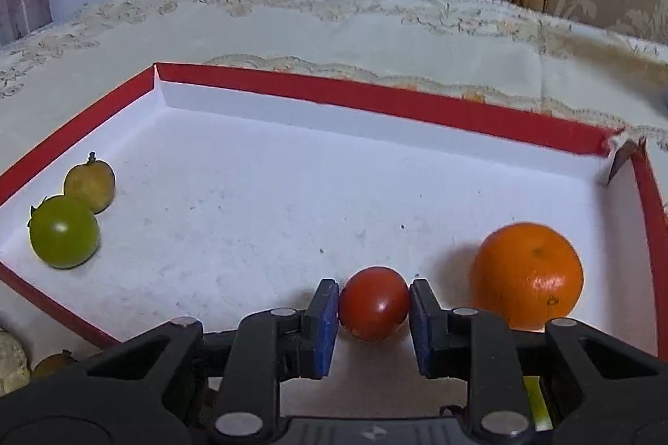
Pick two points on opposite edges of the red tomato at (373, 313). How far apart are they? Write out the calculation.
True size ≈ 2.5 cm
Edge pixels: (373, 266), (373, 341)
Size in the image = 341 − 266 = 75 px
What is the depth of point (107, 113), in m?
0.259
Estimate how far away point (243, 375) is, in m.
0.070
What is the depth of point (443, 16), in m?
0.499
